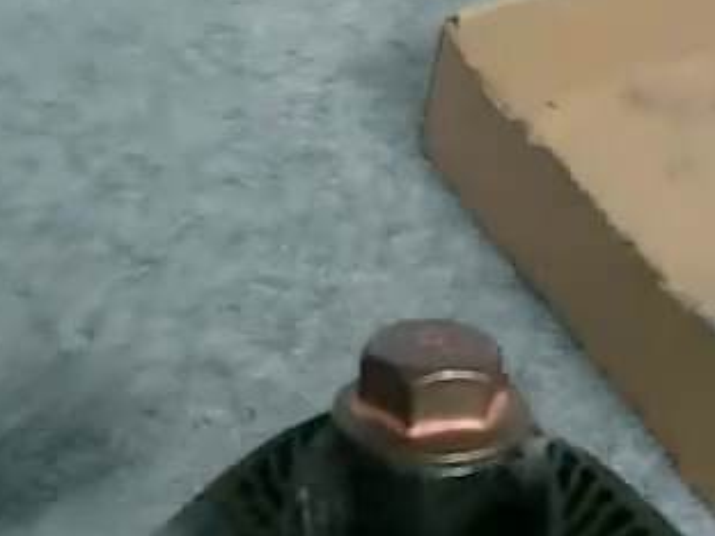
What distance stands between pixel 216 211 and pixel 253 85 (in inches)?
2.06

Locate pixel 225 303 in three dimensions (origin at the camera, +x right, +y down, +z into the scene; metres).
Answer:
(-0.033, 0.009, 0.269)

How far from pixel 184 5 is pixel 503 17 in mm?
111

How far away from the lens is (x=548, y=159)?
0.826 ft

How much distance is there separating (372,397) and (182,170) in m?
0.201

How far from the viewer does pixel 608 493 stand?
0.102 meters

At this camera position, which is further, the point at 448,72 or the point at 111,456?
the point at 448,72

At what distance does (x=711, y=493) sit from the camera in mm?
246

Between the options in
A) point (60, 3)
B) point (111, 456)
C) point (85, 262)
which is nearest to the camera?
point (111, 456)

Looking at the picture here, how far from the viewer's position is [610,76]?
0.337 metres

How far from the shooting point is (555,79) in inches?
12.63

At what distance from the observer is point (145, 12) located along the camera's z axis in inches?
13.20

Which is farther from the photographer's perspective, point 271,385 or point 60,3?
point 60,3

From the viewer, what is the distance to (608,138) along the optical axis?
32.4 cm

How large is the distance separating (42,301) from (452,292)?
0.103 m

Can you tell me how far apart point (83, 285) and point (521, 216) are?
0.371 feet

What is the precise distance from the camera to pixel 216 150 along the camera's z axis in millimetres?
303

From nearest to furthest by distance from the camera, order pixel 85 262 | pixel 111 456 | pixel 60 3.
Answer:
pixel 111 456, pixel 85 262, pixel 60 3

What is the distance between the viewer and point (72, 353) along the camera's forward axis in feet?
0.840

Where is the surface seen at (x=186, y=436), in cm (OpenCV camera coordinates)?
(-3.9, 3.9, 24.5)

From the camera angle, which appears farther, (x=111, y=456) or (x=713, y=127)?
(x=713, y=127)

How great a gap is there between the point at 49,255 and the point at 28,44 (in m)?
0.081

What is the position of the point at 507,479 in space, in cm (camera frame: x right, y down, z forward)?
(1.5, 2.1, 10.1)
